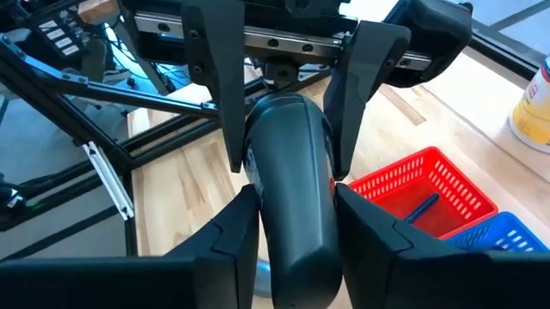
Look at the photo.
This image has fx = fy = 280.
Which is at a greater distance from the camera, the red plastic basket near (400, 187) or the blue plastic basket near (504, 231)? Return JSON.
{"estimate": "red plastic basket"}

